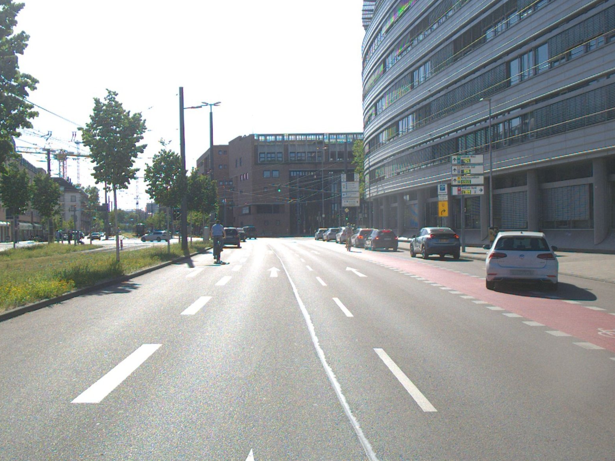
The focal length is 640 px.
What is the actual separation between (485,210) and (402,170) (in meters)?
15.7

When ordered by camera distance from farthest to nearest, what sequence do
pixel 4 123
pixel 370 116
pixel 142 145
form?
pixel 370 116, pixel 142 145, pixel 4 123

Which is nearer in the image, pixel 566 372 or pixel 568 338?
pixel 566 372

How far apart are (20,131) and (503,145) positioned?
104 feet

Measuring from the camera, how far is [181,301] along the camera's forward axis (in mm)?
13288

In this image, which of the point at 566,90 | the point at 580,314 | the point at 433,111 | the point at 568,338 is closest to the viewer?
the point at 568,338

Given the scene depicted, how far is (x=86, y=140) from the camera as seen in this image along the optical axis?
22.8m

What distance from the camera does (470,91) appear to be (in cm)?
4270

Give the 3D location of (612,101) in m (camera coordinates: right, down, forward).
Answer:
(13.58, -5.50, 28.70)

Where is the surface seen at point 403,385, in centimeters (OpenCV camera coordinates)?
(96, 148, 645)

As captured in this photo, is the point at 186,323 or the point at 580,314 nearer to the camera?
the point at 186,323

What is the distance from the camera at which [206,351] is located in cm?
806

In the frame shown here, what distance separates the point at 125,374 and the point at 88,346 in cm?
175

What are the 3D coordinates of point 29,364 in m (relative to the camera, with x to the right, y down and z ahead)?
(-3.17, 1.46, 7.26)

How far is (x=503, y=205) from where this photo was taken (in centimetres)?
4104

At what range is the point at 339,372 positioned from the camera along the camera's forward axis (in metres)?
7.01

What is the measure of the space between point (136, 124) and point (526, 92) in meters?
22.5

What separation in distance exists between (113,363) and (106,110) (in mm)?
17483

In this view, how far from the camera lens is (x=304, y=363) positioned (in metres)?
7.42

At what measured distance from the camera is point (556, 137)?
3287 cm

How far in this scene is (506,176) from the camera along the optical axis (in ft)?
135

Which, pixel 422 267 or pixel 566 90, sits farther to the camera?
pixel 566 90

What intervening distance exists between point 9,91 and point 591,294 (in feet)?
42.9
